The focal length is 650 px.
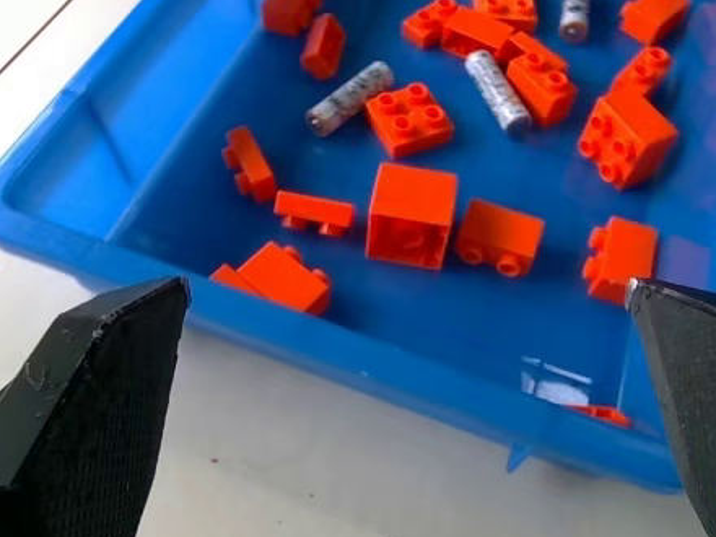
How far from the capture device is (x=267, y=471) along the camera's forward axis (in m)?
0.210

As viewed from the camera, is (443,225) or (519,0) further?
(519,0)

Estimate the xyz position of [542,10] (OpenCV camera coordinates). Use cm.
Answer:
(9.5, -13.2, 32.6)

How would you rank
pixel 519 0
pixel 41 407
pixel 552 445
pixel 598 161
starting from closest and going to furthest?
pixel 41 407
pixel 552 445
pixel 598 161
pixel 519 0

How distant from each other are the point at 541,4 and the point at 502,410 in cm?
24.4

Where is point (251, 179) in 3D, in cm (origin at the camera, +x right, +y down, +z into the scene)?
(-4.1, -3.4, 24.4)

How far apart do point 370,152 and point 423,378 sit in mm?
129

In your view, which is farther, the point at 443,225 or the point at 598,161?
the point at 598,161

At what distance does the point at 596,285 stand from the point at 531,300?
0.024 m

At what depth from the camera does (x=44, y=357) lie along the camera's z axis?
0.069 metres

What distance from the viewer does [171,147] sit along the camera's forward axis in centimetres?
26.5

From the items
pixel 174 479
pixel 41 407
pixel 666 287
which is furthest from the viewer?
pixel 174 479

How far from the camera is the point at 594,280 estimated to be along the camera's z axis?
23.8 centimetres

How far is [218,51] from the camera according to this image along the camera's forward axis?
28.1cm

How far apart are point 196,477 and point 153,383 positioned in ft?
0.445

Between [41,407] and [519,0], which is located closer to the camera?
[41,407]

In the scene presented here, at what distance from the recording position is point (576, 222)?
10.22 inches

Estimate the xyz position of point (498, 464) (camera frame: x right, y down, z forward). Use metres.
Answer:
(0.047, 0.065, 0.215)

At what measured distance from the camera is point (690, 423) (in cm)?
8.3

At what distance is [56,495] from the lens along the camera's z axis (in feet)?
0.199

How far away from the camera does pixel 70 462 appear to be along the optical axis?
0.063 metres

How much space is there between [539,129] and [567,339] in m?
0.100

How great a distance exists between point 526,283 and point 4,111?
23.0 cm
